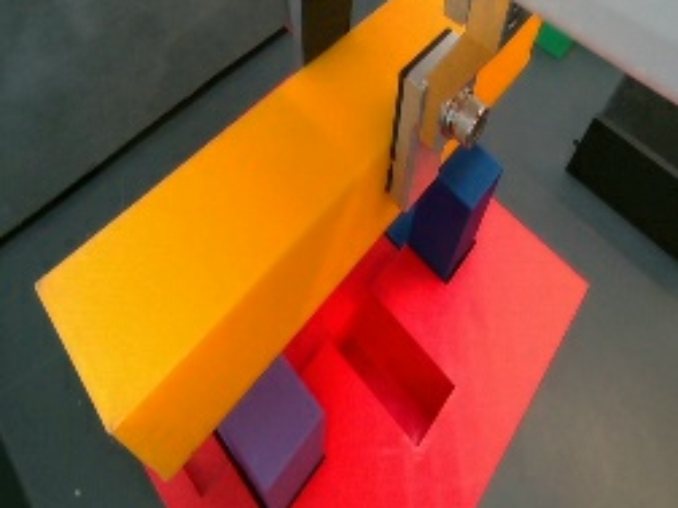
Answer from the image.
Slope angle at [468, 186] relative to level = 1°
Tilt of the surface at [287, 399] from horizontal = 2°
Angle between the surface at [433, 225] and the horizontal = 90°
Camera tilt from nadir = 31°
